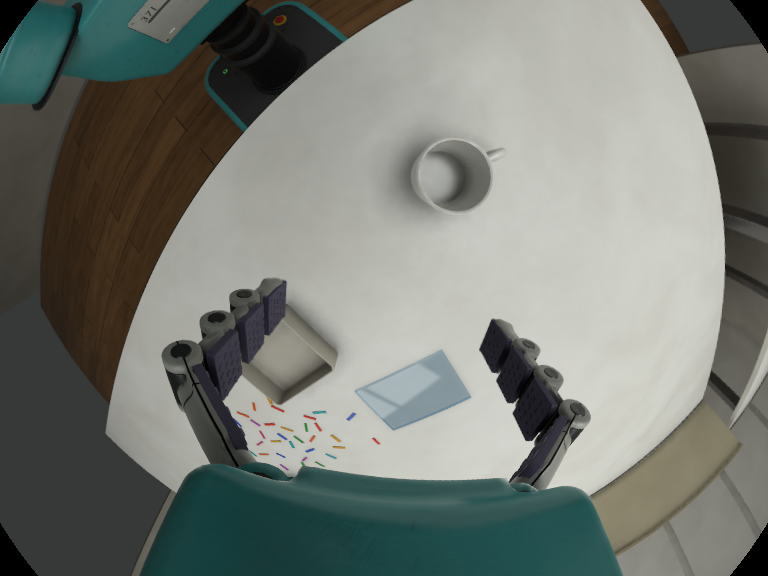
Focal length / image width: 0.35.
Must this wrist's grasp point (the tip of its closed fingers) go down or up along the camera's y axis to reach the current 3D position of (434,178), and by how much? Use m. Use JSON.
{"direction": "up", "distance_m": 0.163}

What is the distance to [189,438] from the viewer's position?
604mm

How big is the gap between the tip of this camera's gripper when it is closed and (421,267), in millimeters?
254

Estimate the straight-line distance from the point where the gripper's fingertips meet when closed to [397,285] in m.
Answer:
0.256

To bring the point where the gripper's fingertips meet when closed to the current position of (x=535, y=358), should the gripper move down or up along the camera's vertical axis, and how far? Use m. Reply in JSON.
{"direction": "down", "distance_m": 0.019}

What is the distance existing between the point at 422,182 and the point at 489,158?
0.112 m

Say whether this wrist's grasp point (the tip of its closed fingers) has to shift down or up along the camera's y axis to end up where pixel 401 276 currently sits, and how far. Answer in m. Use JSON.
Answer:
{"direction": "up", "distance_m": 0.033}

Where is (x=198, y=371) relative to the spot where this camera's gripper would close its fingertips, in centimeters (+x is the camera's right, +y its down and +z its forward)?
(-5.9, 0.9, -8.3)

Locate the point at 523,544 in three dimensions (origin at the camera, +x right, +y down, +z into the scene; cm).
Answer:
(2.3, 4.2, 2.6)

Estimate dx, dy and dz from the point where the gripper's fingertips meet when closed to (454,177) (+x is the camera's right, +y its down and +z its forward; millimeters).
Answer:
(93, -166, 189)

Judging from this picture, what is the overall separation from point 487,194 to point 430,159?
11.0 cm

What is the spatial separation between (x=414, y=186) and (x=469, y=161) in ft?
0.252

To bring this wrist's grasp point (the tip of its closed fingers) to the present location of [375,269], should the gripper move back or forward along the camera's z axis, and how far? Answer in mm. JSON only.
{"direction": "forward", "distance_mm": 246}

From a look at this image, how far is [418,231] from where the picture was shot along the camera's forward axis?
37.3 centimetres

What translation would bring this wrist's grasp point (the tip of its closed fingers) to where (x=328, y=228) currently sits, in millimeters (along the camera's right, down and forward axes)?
(-81, -101, 224)

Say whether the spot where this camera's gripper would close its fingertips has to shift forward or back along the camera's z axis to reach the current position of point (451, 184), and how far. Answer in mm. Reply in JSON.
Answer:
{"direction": "forward", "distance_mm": 193}

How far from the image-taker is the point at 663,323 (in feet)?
1.419

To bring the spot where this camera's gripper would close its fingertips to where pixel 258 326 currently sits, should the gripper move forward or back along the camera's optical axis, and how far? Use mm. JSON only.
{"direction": "back", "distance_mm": 40}

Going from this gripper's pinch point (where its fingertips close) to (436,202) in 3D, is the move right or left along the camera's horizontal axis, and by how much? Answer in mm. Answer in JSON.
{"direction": "right", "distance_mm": 69}

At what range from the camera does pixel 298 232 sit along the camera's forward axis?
37.5 cm
